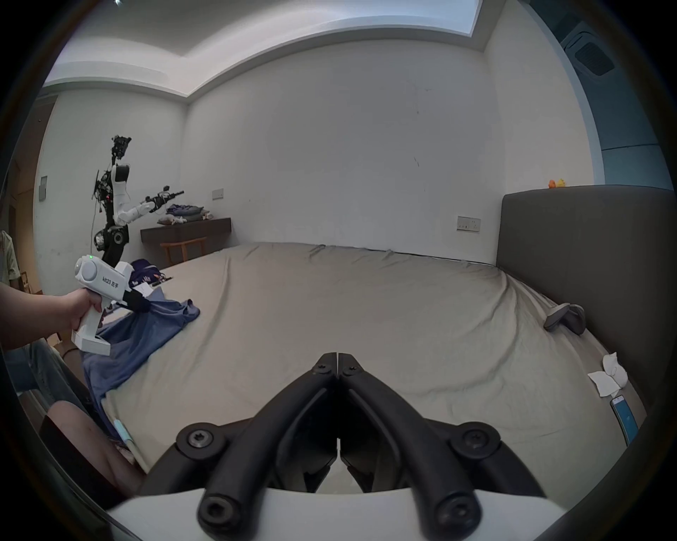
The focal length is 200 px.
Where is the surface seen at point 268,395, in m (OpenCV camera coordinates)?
(-0.114, 0.202, 0.272)

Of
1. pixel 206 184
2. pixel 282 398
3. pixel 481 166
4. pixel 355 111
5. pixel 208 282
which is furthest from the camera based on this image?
pixel 206 184

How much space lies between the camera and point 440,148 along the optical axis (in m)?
1.082

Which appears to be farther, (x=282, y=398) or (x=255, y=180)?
(x=255, y=180)

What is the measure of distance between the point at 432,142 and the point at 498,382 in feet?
4.614

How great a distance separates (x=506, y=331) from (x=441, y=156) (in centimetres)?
119.3

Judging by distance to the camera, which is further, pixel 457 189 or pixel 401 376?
pixel 457 189

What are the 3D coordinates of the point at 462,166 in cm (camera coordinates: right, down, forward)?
(84.3, -71.0, 107.3)

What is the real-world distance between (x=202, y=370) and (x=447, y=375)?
46.8 centimetres

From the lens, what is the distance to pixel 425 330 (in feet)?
1.510

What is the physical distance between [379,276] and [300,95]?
5.164 ft

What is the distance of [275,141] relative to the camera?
4.511 feet

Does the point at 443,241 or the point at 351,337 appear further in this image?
the point at 443,241

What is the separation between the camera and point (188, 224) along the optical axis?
4.156 ft

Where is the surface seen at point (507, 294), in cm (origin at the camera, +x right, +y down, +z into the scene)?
(70.0, 9.8, 63.5)

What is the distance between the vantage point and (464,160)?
1.054 meters

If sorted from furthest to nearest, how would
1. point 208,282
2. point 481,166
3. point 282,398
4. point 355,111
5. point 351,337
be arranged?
point 355,111
point 481,166
point 208,282
point 351,337
point 282,398

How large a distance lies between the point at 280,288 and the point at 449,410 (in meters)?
0.636

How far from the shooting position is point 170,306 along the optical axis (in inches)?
17.73

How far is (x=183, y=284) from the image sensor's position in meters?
0.696

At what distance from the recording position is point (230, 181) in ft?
5.222

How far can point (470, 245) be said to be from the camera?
3.946 feet

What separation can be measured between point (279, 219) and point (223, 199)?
70.1 centimetres
